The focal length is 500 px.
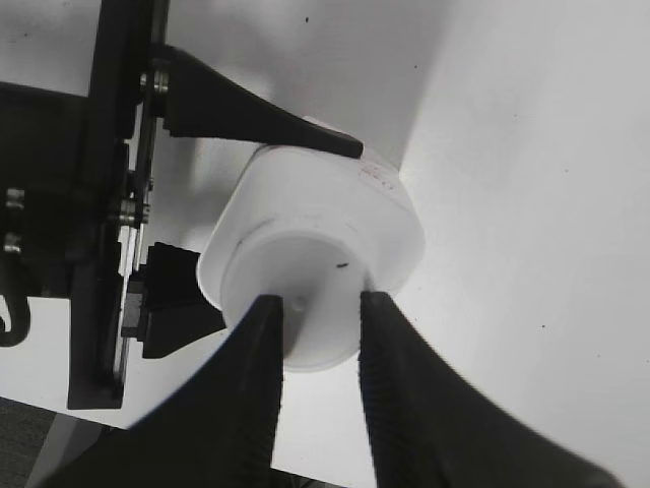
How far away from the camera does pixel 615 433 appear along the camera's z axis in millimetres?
281

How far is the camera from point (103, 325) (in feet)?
0.55

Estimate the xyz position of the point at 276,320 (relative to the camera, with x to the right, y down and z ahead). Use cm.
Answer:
(-1.1, 2.0, 10.5)

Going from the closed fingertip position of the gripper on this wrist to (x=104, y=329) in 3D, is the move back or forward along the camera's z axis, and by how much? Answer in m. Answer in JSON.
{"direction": "forward", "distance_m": 0.050}

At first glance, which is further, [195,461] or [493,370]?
[493,370]

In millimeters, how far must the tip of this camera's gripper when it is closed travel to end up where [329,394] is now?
158

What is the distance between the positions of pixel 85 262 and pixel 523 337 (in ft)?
0.69

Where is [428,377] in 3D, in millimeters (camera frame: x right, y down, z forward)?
(16, 25, 81)

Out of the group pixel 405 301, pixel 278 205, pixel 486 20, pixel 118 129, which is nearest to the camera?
pixel 278 205

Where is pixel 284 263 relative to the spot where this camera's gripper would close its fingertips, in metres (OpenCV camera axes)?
(-0.008, -0.017, -0.010)

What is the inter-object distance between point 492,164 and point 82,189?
0.558 feet

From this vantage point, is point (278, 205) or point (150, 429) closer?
point (150, 429)

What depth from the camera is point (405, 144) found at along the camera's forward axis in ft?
0.73

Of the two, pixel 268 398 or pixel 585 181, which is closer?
pixel 268 398

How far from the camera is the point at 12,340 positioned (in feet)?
0.55

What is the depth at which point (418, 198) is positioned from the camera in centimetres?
23.1

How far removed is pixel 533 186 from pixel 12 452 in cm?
143.2

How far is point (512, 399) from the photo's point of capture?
27.0 centimetres

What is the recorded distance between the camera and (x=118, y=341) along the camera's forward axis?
184 mm

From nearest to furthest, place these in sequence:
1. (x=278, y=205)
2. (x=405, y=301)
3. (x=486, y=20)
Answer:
1. (x=278, y=205)
2. (x=486, y=20)
3. (x=405, y=301)

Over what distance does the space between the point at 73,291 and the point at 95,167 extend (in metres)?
0.04

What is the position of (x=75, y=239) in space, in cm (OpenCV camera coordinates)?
(-6.6, 0.4, 13.2)

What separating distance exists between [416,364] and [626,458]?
0.912 ft

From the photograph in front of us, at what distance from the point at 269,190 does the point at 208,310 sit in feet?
0.23

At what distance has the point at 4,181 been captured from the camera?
0.409 feet

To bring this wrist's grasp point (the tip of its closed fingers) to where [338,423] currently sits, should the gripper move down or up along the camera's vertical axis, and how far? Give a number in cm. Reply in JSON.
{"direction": "down", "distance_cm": 8.2}

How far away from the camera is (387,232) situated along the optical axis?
132mm
